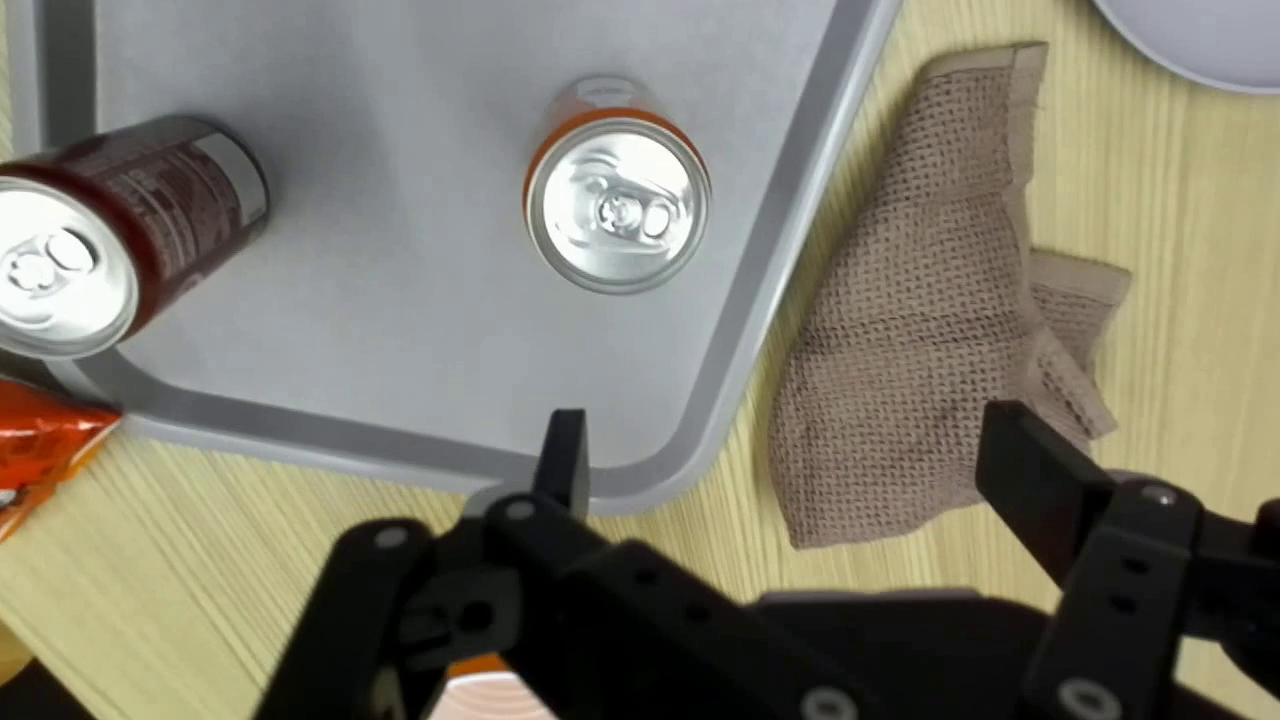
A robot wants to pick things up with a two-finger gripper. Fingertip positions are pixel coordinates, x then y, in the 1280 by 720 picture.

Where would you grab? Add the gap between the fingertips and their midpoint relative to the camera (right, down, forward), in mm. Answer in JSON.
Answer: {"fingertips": [[498, 212], [726, 154]], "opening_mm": 77, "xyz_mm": [-11, -55, 240]}

